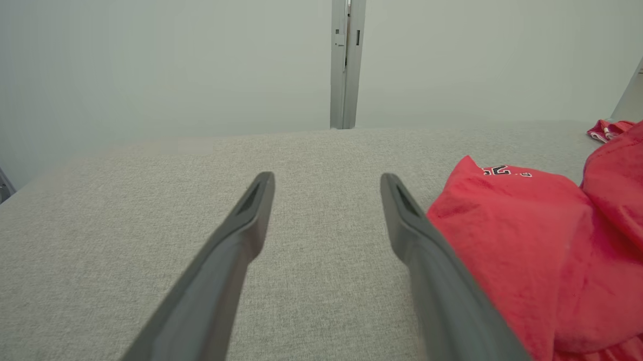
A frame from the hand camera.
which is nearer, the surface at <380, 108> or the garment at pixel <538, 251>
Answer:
the garment at pixel <538, 251>
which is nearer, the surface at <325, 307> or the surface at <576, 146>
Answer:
the surface at <325, 307>
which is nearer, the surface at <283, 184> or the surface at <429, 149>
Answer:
the surface at <283, 184>
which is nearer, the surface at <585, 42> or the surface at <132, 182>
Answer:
the surface at <132, 182>
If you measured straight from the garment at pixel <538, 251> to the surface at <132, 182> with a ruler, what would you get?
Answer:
40.1 cm
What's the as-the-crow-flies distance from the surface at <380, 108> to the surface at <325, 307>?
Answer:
66.6 cm
